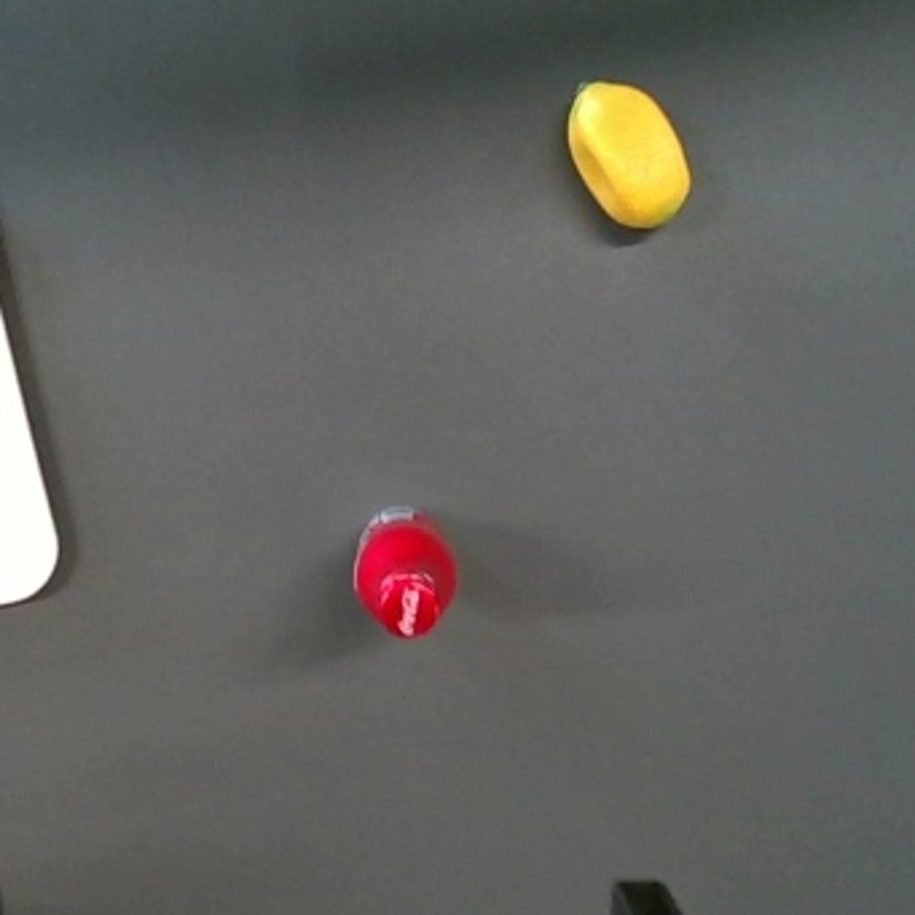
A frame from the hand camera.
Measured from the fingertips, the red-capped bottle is 317 millimetres away.
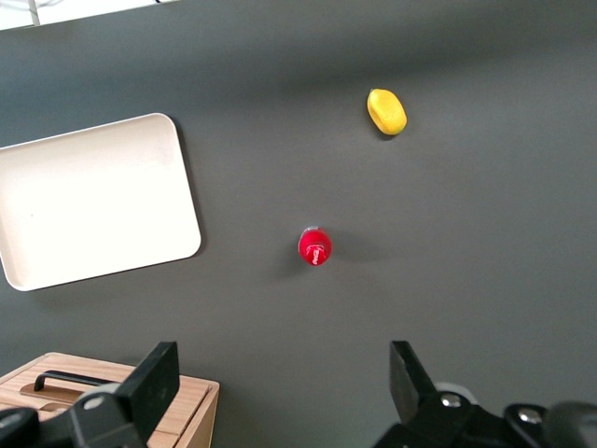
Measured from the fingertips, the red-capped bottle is 342 millimetres away.
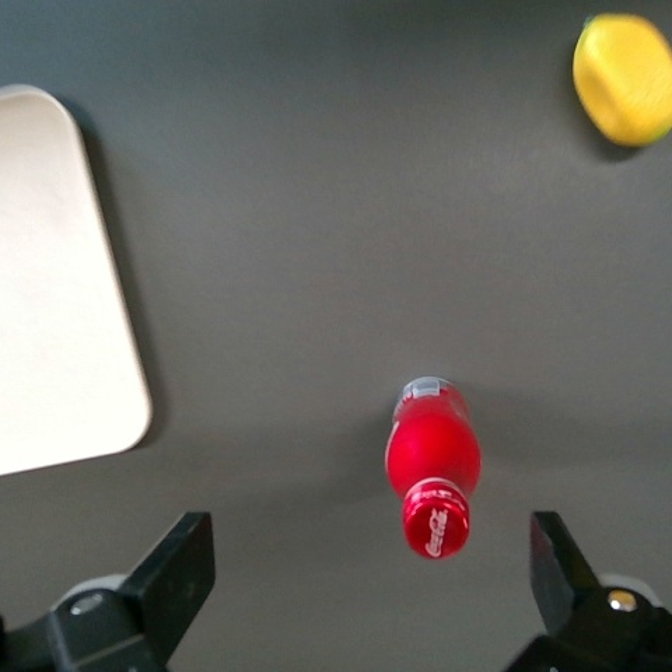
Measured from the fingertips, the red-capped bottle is 100 millimetres away.
